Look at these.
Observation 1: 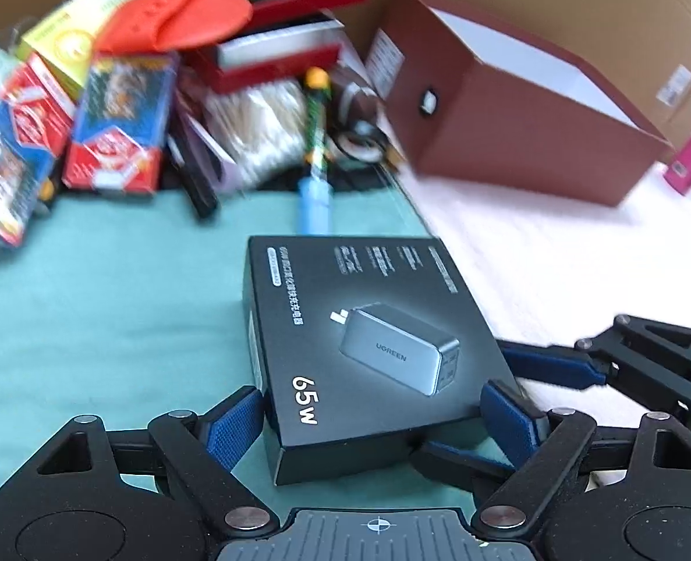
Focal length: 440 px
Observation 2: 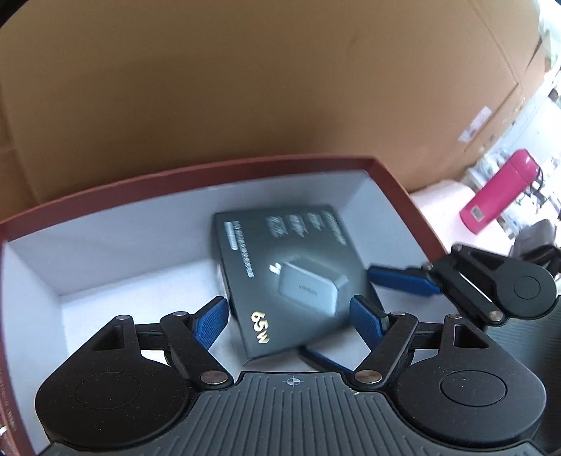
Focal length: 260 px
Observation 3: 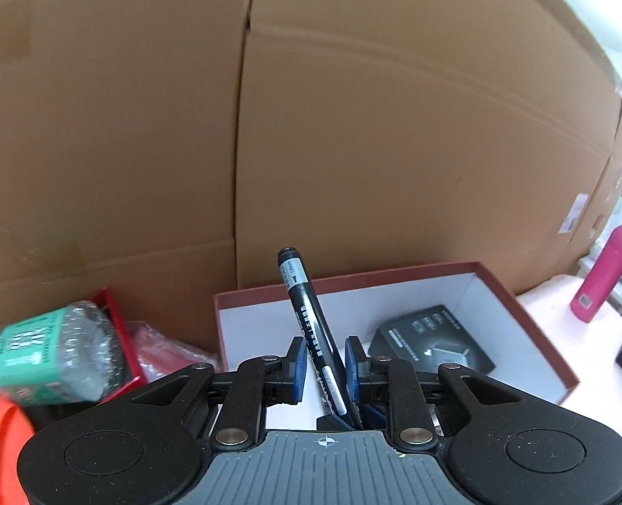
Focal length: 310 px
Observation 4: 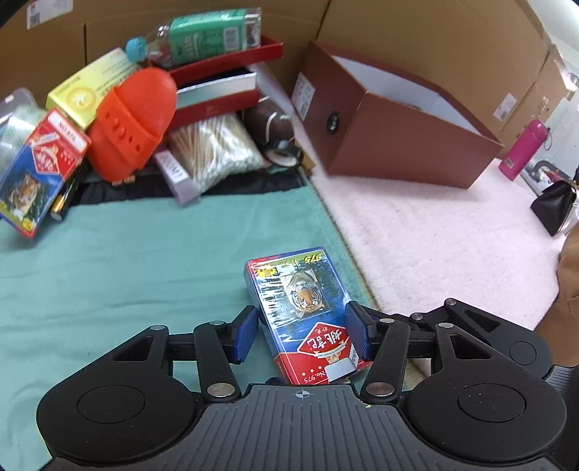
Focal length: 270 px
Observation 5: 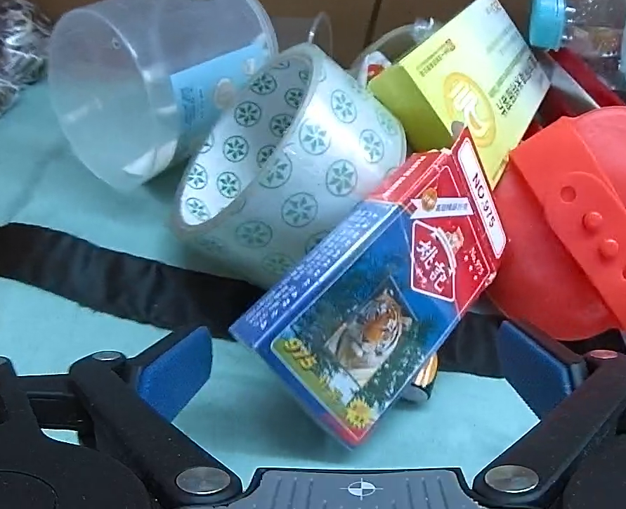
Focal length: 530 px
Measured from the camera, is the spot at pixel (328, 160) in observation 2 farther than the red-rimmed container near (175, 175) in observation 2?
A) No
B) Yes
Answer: B
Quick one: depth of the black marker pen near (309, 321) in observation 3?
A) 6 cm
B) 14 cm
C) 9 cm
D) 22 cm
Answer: B
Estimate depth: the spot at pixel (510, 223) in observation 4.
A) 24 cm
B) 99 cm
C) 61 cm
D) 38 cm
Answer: D
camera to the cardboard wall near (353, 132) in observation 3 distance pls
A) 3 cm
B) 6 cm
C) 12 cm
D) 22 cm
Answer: D
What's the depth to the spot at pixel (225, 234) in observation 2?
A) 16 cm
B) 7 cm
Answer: A
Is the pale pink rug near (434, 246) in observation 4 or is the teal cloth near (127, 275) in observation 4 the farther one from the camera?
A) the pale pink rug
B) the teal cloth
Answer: A
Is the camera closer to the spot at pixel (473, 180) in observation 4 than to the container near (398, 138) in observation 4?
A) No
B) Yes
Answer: A
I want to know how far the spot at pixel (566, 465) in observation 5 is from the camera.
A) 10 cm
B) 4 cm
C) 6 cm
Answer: C
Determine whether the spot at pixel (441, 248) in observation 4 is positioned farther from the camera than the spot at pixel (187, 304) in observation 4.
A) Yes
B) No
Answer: A
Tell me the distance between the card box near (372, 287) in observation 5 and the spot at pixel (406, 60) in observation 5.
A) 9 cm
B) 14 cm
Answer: A
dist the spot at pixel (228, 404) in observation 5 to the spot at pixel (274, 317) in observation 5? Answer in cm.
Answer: 5 cm
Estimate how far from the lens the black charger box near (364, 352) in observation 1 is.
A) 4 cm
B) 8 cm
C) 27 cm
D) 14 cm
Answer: D
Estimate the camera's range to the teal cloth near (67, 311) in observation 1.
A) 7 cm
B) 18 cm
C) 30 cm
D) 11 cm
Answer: B
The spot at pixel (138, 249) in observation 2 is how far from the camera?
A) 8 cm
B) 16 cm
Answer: B
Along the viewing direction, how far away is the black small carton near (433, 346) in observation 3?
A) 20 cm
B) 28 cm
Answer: B
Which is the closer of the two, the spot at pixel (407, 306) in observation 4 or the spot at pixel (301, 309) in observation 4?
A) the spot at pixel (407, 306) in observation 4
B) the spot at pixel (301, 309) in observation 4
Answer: B
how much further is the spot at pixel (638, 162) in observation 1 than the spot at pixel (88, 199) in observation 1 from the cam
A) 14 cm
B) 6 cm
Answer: A
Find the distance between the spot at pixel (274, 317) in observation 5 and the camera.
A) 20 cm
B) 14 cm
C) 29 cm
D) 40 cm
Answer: B
